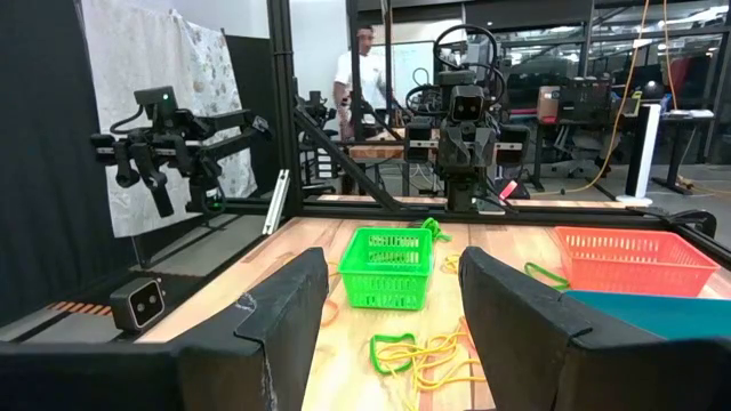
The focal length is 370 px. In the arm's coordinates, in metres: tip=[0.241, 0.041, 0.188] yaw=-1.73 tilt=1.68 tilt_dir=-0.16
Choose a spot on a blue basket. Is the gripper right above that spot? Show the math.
Blue basket: at (676, 317)
Where the gripper would land: below the image
Error right in the image ≈ 0.274 m
Error up in the image ≈ 0.201 m
Image right, in the arm's axes = (cos(yaw), sin(yaw)) = (cos(-1.73), sin(-1.73)) = (-0.159, -0.987)
Image up, in the arm's axes = (-sin(yaw), cos(yaw)) = (0.987, -0.159)
Move = error right × image right + error up × image up = 0.274 × (-0.159, -0.987) + 0.201 × (0.987, -0.159) = (0.155, -0.302) m
Target = tip + move = (0.241, 0.041) + (0.155, -0.302) = (0.396, -0.261) m
Distance to move = √(0.155² + (-0.302)²) = 0.339 m
Lined up (within 0.02 m)? 0.339 ≥ 0.02, so no
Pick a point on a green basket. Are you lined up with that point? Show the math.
Green basket: at (386, 290)
Where the gripper would land: below the image
Error right in the image ≈ 0.012 m
Error up in the image ≈ 0.302 m
Image right, in the arm's axes = (cos(yaw), sin(yaw)) = (cos(-1.73), sin(-1.73)) = (-0.159, -0.987)
Image up, in the arm's axes = (-sin(yaw), cos(yaw)) = (0.987, -0.159)
Move = error right × image right + error up × image up = 0.012 × (-0.159, -0.987) + 0.302 × (0.987, -0.159) = (0.296, -0.060) m
Target = tip + move = (0.241, 0.041) + (0.296, -0.060) = (0.537, -0.019) m
Distance to move = √(0.296² + (-0.060)²) = 0.302 m
Lined up (within 0.02 m)? 0.302 ≥ 0.02, so no
